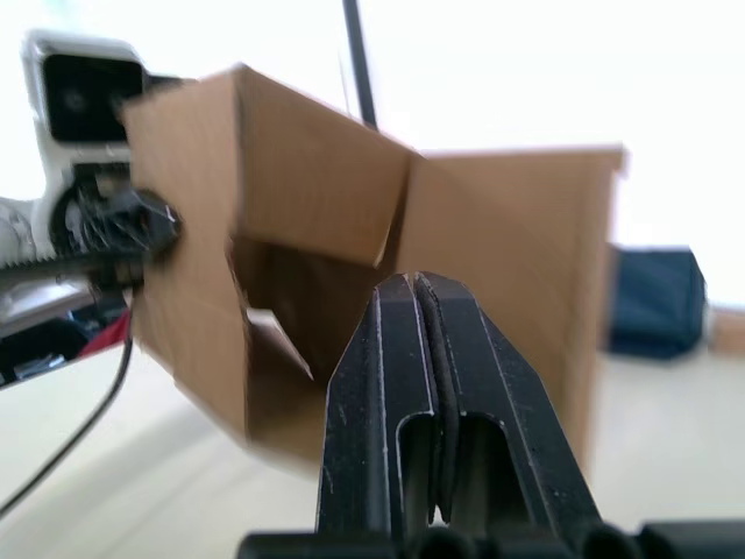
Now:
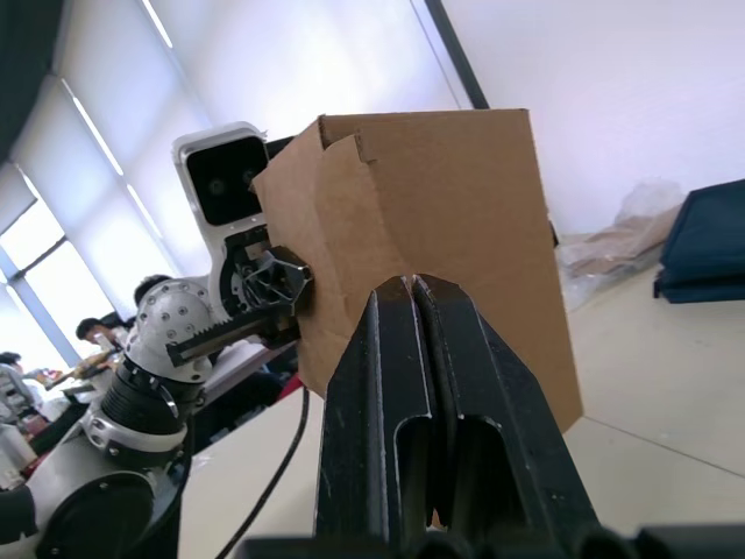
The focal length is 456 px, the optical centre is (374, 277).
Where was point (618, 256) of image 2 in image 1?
hidden
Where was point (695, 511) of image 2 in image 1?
hidden
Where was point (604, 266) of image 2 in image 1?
hidden
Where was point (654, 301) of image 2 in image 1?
hidden
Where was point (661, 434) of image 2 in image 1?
hidden
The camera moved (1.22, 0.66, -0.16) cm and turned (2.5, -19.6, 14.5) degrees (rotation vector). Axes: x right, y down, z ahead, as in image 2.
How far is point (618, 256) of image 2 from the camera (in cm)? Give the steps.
Same point in image 1: hidden, so can't triangulate
Depth by eye ≈ 61.8 cm
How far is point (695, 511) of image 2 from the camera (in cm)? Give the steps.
Same point in image 1: hidden, so can't triangulate
Depth by eye ≈ 26.4 cm
